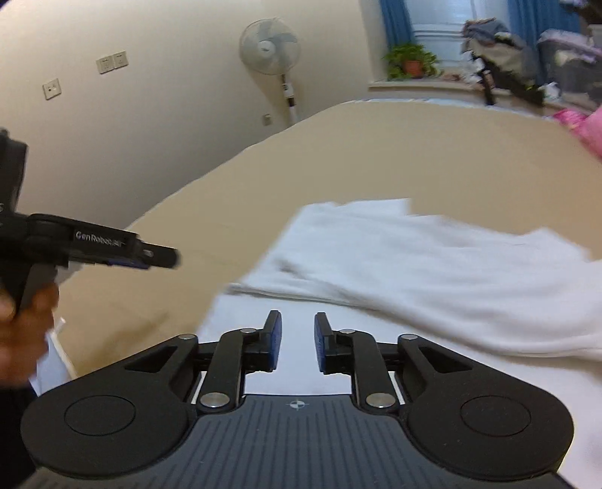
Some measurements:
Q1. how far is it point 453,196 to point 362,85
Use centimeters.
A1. 176.0

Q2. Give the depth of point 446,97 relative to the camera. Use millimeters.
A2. 1524

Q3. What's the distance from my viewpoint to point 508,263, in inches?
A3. 10.0

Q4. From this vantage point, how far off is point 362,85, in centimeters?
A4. 176.5

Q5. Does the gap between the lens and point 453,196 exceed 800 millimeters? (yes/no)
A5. no

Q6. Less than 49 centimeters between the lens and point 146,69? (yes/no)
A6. no

